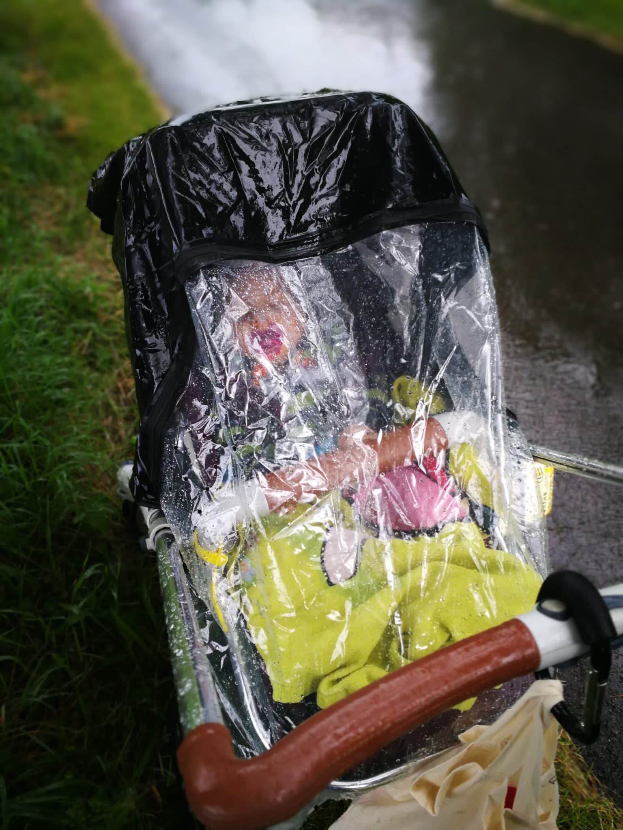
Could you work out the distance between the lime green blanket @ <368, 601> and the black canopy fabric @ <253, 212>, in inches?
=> 18.9 inches
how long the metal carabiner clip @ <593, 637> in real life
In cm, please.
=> 16.1 centimeters
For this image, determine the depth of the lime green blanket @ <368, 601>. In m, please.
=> 1.091 meters
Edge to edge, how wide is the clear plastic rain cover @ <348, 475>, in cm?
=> 44.6 centimeters
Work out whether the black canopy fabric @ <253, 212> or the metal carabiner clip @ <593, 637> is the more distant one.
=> the black canopy fabric
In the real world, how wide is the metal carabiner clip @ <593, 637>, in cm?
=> 7.4 centimeters
